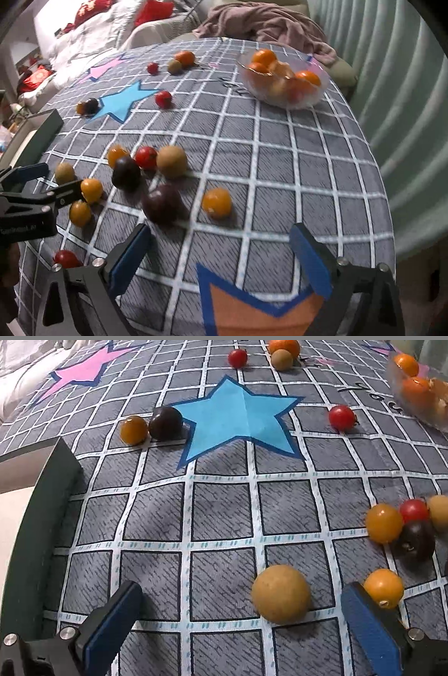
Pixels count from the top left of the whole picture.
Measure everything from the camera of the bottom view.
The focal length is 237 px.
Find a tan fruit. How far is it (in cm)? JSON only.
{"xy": [281, 593], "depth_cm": 9.3}
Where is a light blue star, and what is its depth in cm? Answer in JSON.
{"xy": [239, 417], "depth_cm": 18.1}
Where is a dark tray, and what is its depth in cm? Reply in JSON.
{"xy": [58, 491], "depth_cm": 12.7}
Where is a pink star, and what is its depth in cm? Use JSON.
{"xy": [84, 369], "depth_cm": 27.9}
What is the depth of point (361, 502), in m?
0.14
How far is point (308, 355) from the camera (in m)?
0.26
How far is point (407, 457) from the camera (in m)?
0.16
